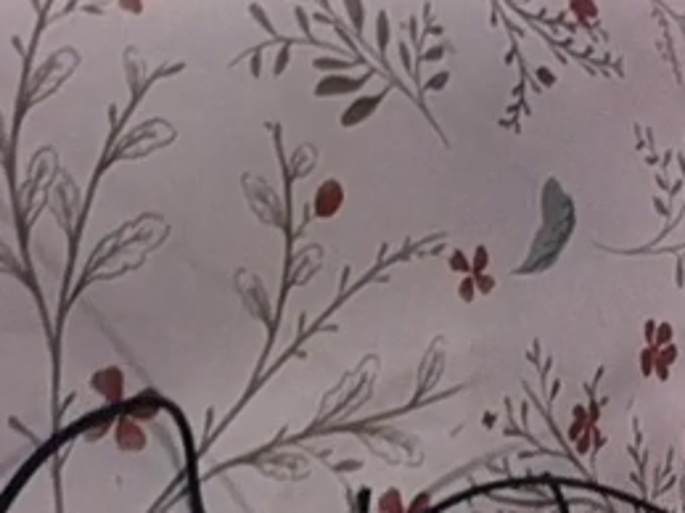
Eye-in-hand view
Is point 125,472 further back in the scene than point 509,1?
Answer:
No.
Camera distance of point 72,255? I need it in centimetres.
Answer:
14.3 cm.
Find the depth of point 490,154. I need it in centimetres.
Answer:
20.1 cm.
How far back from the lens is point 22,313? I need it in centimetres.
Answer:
13.7 cm.
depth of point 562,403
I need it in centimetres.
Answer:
20.3 cm.
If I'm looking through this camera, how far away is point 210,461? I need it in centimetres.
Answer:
15.2 cm.
